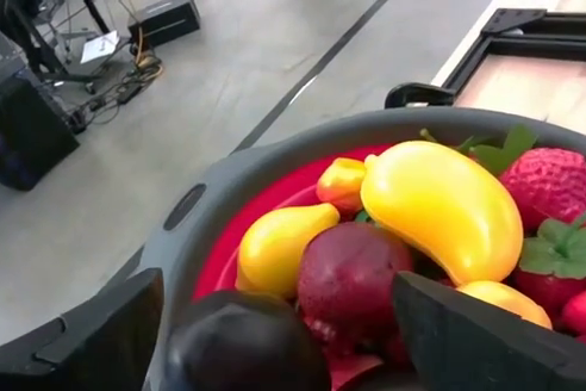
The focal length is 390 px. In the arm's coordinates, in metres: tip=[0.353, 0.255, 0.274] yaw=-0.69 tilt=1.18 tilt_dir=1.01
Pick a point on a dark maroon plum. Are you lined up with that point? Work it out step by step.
Dark maroon plum: at (243, 357)
Spot straight below the gripper: (293, 318)
Gap right in the image ~ -0.014 m
Gap up in the image ~ -0.014 m
Image right, in the arm's axes = (cos(yaw), sin(yaw)) = (cos(-0.69), sin(-0.69)) = (0.771, -0.637)
Image up, in the arm's axes = (-sin(yaw), cos(yaw)) = (0.637, 0.771)
Move = gap right * image right + gap up * image up = -0.014 * (0.771, -0.637) + (-0.014) * (0.637, 0.771) = (-0.020, -0.002) m
Target = tip + move = (0.353, 0.255) + (-0.020, -0.002) = (0.333, 0.253) m
Length of the move = sqrt((-0.020)**2 + (-0.002)**2) = 0.02010 m
Lined up (within 0.02 m)? 0.02010 >= 0.02, so no
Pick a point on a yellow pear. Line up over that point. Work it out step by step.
Yellow pear: at (275, 243)
Spot straight below the gripper: (293, 318)
Gap right in the image ~ -0.009 m
Gap up in the image ~ 0.057 m
Image right, in the arm's axes = (cos(yaw), sin(yaw)) = (cos(-0.69), sin(-0.69)) = (0.771, -0.637)
Image up, in the arm's axes = (-sin(yaw), cos(yaw)) = (0.637, 0.771)
Move = gap right * image right + gap up * image up = -0.009 * (0.771, -0.637) + 0.057 * (0.637, 0.771) = (0.029, 0.050) m
Target = tip + move = (0.353, 0.255) + (0.029, 0.050) = (0.382, 0.305) m
Length of the move = sqrt(0.029**2 + 0.050**2) = 0.058 m
Lined up to begin with (within 0.02 m)? 0.058 >= 0.02, so no
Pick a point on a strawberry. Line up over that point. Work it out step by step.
Strawberry: at (549, 185)
Spot straight below the gripper: (293, 318)
Gap right in the image ~ 0.098 m
Gap up in the image ~ 0.045 m
Image right, in the arm's axes = (cos(yaw), sin(yaw)) = (cos(-0.69), sin(-0.69)) = (0.771, -0.637)
Image up, in the arm's axes = (-sin(yaw), cos(yaw)) = (0.637, 0.771)
Move = gap right * image right + gap up * image up = 0.098 * (0.771, -0.637) + 0.045 * (0.637, 0.771) = (0.104, -0.028) m
Target = tip + move = (0.353, 0.255) + (0.104, -0.028) = (0.457, 0.227) m
Length of the move = sqrt(0.104**2 + (-0.028)**2) = 0.108 m
Lined up to begin with (within 0.02 m)? 0.108 >= 0.02, so no
